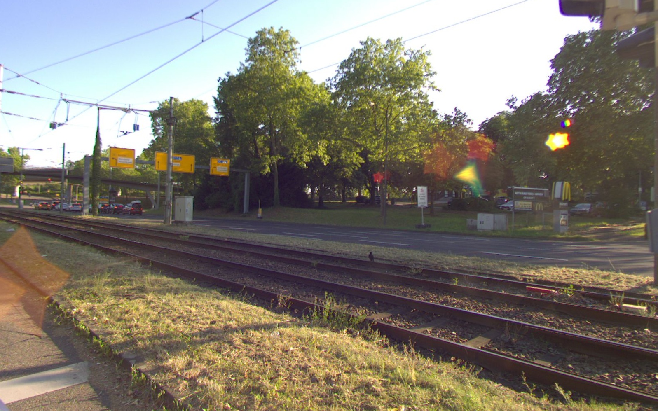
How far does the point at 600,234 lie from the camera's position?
27.5 m

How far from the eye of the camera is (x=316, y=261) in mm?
12451

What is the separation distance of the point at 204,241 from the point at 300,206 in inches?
1572

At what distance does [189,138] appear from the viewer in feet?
196

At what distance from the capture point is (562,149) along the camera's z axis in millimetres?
39298

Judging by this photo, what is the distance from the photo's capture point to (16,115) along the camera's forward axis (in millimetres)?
20230

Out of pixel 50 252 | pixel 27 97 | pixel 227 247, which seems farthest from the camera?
pixel 27 97

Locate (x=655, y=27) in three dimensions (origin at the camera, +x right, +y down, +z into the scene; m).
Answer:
(1.56, -0.83, 2.02)

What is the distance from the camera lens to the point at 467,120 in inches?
1330

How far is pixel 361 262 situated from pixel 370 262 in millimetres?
373

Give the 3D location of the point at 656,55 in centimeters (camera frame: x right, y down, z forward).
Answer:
(163, -73, 211)

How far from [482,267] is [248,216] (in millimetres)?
42710

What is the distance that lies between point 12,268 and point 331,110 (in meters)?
31.1

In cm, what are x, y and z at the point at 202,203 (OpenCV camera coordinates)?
(-1963, -38, 6280)

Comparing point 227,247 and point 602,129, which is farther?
point 602,129

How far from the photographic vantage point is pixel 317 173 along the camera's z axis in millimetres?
52929

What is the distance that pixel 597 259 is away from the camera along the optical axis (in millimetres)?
14524

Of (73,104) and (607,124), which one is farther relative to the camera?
(607,124)

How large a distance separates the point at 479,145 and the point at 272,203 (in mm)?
27108

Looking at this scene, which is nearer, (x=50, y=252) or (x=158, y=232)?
(x=50, y=252)

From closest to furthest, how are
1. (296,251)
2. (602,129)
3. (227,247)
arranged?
(296,251) < (227,247) < (602,129)

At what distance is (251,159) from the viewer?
186 feet

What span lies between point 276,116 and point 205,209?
80.6 ft
